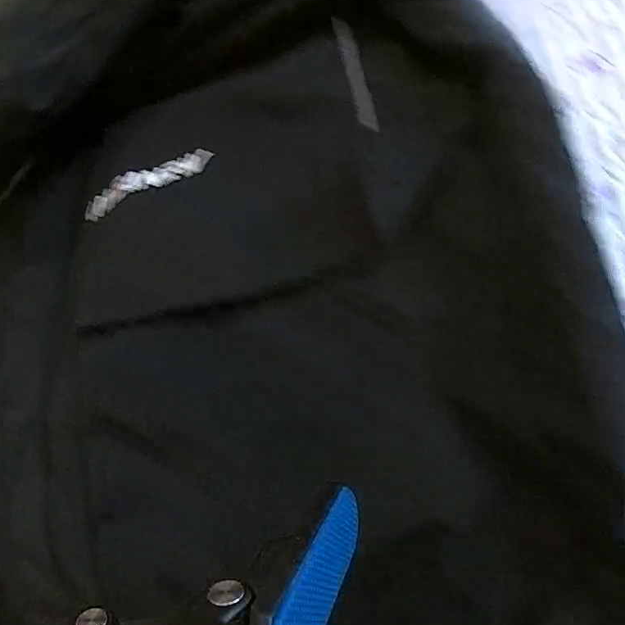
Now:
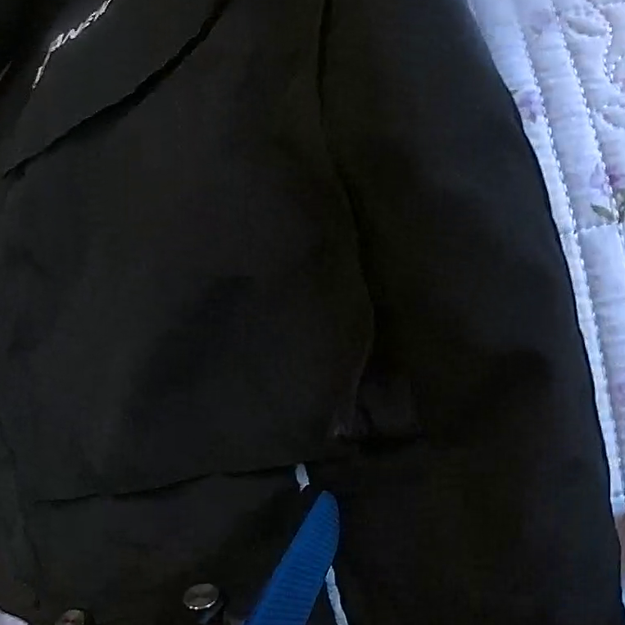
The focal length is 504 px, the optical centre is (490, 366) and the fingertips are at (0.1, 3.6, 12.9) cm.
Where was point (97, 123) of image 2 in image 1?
[208, 312]
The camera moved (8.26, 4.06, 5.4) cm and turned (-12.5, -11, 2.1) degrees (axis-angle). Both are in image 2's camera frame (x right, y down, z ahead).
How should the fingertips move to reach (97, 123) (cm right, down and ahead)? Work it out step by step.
In image 1: (208, 312)
Lens distortion: too large to triangulate
Depth by eye ≈ 13.5 cm
Right of the camera ≈ -15.6 cm
Down from the camera ≈ -9.6 cm
From the fingertips = (right, down, depth) − fingertips = (-15.6, -9.6, 13.5) − (0.1, 3.6, 12.9) = (-15.7, -13.2, 0.6) cm
Between the fingers? no
